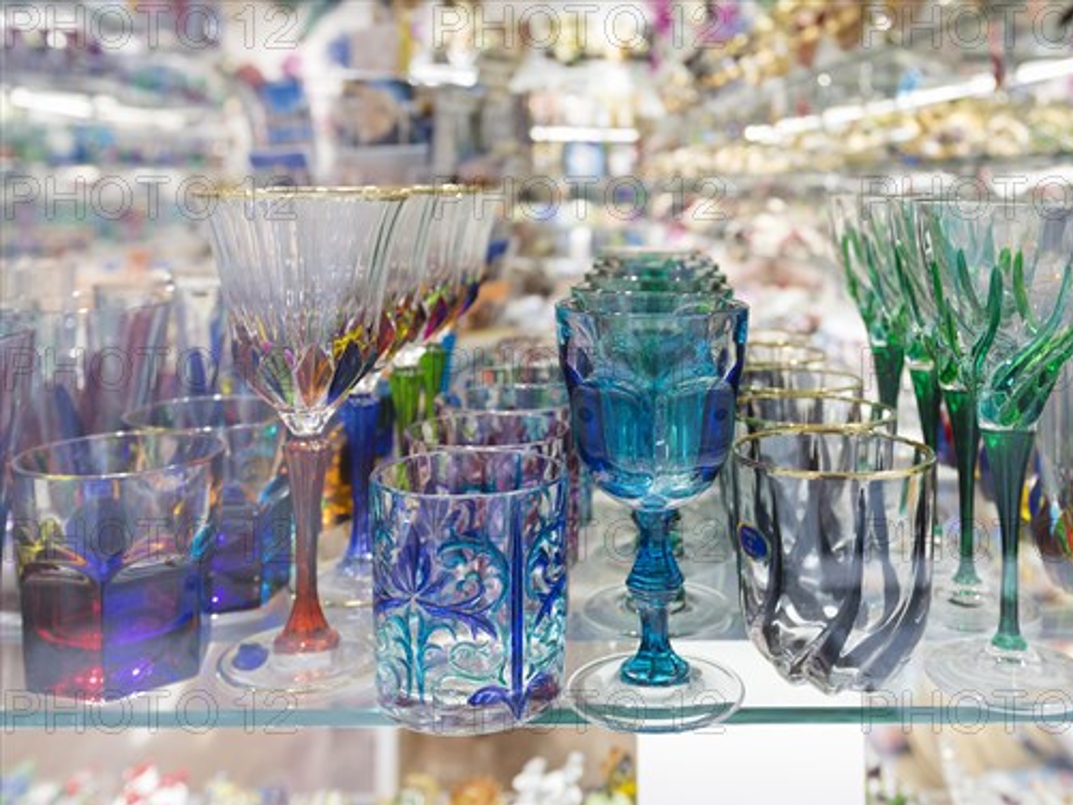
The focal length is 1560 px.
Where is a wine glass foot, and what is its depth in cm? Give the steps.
Position in the image: (654, 703)
Opposite edges: (568, 694), (742, 699)
Size in pixels = √((742 − 568)² + (699 − 694)²) = 174 px
Physical size ≈ 7.4 cm
Distance = focal length × physical size / size in pixels = 1560 × 7.4 / 174 = 66.3 cm
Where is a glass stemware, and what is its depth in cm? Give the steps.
Position in the image: (1014, 380)
Opposite edges: (1005, 200), (1009, 705)
Size in pixels = √((1009 − 1005)² + (705 − 200)²) = 505 px
Physical size ≈ 21.7 cm
Distance = focal length × physical size / size in pixels = 1560 × 21.7 / 505 = 67.0 cm
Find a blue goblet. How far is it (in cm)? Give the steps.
Position in the image: (652, 469)
Opposite edges: (652, 294), (656, 731)
Size in pixels = √((656 − 652)² + (731 − 294)²) = 437 px
Physical size ≈ 18.0 cm
Distance = focal length × physical size / size in pixels = 1560 × 18.0 / 437 = 64.3 cm
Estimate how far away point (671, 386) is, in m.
0.630
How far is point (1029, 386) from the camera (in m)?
0.675
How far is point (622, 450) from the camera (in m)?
0.638
